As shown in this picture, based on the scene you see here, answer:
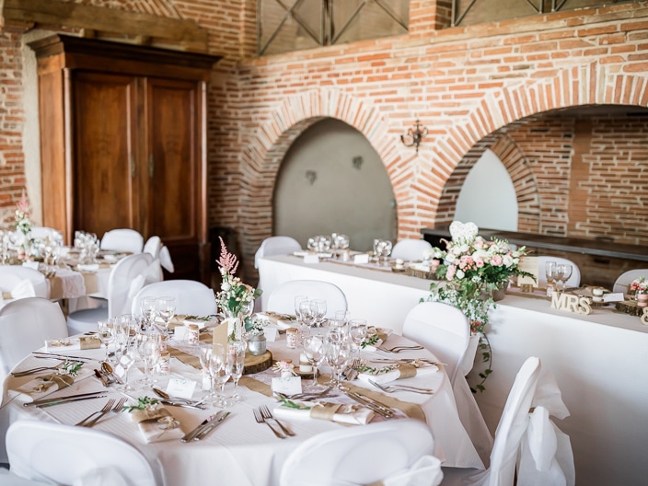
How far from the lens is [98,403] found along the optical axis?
2520mm

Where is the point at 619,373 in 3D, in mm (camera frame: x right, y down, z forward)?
(1621, 713, 3607)

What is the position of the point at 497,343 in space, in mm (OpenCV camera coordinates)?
(1101, 639, 4169)

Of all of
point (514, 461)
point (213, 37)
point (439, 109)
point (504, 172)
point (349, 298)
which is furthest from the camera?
point (504, 172)

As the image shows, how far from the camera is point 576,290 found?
14.7ft

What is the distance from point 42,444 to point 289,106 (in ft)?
21.0

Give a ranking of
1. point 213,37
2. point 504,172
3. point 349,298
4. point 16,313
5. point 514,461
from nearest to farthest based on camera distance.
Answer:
point 514,461, point 16,313, point 349,298, point 213,37, point 504,172

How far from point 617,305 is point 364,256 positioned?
7.33ft

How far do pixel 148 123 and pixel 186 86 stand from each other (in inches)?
26.1

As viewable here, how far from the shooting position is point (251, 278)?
877 cm

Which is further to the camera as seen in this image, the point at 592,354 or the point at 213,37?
the point at 213,37

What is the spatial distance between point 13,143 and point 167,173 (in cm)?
167

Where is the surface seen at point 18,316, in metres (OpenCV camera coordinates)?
(-1.55, 0.37, 3.31)

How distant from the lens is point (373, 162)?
953cm

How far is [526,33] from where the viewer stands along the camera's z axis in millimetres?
5793

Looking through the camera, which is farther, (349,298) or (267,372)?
(349,298)

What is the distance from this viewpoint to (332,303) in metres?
4.04

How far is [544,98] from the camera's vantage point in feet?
18.9

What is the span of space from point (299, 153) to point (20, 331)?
20.6 ft

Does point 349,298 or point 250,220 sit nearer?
point 349,298

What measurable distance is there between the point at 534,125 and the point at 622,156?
45.2 inches

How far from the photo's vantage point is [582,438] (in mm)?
3691

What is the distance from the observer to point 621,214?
8151 mm
